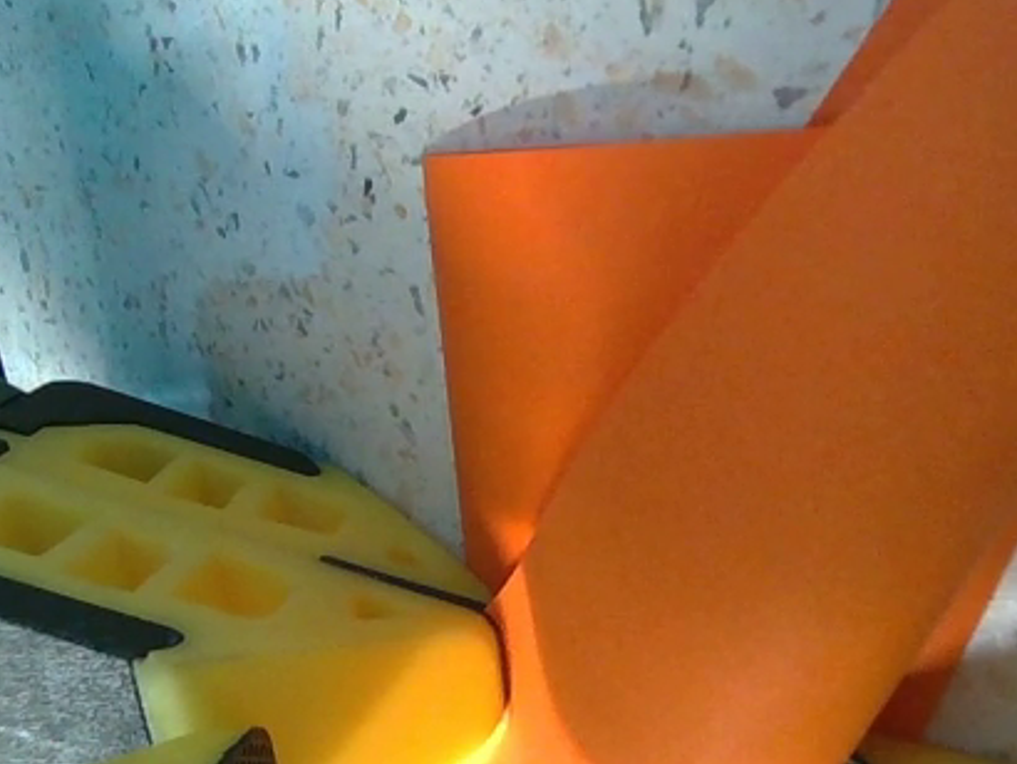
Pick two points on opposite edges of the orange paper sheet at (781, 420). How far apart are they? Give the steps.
True size ≈ 2.9 cm
Endpoints: (658, 336), (977, 554)
Apparent size = √((977 − 658)² + (554 − 336)²) = 386 px
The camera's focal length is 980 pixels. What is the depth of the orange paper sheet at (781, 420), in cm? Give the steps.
Distance = focal length × true size ÷ apparent size = 980 × 2.9 ÷ 386 = 7.4 cm
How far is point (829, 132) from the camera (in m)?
0.067
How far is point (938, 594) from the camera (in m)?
0.073
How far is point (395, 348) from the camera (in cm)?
12.0
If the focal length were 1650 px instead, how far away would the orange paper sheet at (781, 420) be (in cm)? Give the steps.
Distance = focal length × true size ÷ apparent size = 1650 × 2.9 ÷ 386 = 12.4 cm
